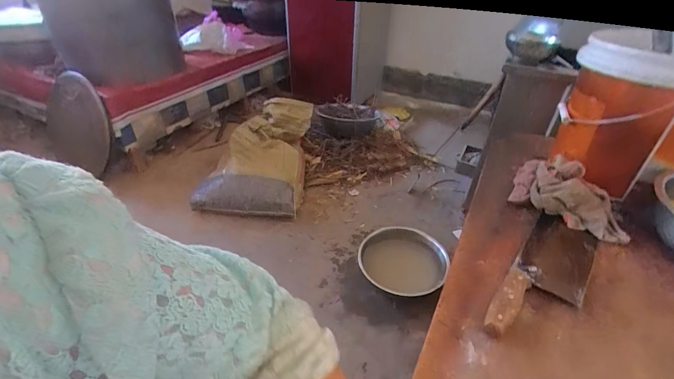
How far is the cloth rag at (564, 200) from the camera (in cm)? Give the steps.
Edges: (513, 185), (630, 236)
Physical span: about 23.3 cm
Apparent span = sqrt((630 - 513)^2 + (236 - 185)^2) = 128 px
Focal length: about 330 px
Distance = focal length * physical span / apparent span = 330 * 23.3 / 128 = 60.1 cm
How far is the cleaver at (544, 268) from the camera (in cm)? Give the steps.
Edges: (561, 218), (495, 336)
Physical span: about 20.0 cm
Apparent span = sqrt((561 - 495)^2 + (336 - 218)^2) = 135 px
Distance = focal length * physical span / apparent span = 330 * 20.0 / 135 = 48.9 cm
